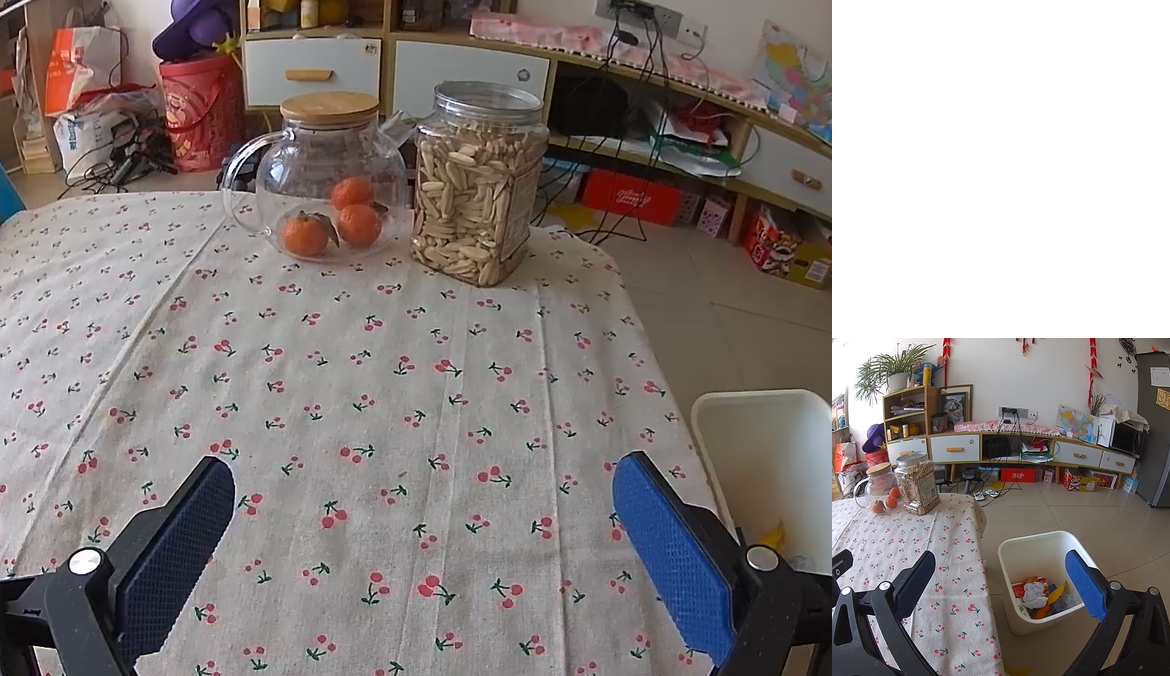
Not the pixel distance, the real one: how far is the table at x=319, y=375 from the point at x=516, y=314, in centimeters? About 16 cm.
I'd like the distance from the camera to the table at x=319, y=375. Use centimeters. About 31 cm.
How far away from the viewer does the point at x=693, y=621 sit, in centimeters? About 6 cm.
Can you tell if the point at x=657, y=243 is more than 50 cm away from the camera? Yes.
